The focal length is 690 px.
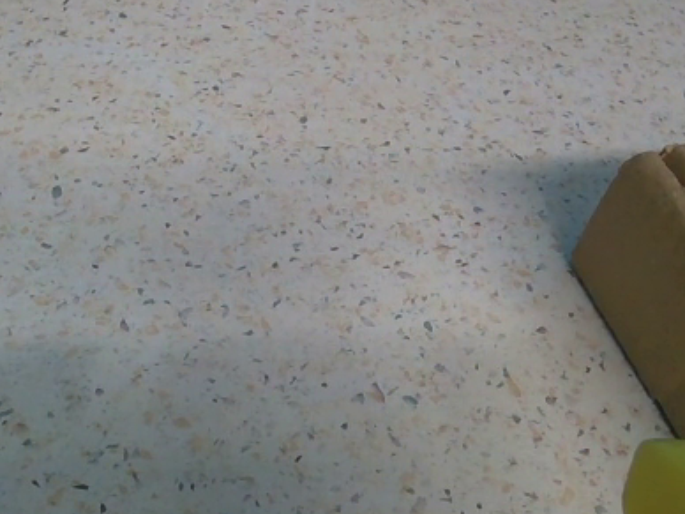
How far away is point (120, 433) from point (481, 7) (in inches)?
10.38

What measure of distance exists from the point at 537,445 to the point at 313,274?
0.080 m

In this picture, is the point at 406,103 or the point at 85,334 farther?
the point at 406,103

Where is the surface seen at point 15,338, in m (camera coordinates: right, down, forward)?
(-0.091, 0.023, 0.183)

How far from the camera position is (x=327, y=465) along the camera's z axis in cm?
18.0

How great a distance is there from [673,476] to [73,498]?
131 millimetres

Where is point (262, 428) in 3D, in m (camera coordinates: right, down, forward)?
(-0.021, 0.045, 0.182)

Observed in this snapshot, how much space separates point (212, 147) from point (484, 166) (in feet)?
0.333

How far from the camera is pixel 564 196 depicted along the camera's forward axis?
26.1 centimetres

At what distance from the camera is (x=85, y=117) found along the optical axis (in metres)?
0.241

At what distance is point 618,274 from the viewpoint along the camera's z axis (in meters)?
0.215

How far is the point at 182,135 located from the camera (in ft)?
0.802

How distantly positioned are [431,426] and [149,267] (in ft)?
0.310

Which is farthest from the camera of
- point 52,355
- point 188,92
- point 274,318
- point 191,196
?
point 188,92

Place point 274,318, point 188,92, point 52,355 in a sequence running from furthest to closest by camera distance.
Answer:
point 188,92 > point 274,318 > point 52,355

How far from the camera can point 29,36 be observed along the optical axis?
0.264 metres

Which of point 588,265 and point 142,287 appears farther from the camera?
point 588,265

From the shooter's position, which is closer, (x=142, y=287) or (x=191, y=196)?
(x=142, y=287)

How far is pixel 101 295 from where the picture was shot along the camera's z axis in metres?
0.197

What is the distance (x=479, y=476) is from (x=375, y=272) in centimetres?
6.8

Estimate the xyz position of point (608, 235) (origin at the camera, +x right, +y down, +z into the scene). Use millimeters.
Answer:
(80, -7, 216)

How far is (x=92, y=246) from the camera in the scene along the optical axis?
8.15 inches

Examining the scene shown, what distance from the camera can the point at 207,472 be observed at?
0.172 metres
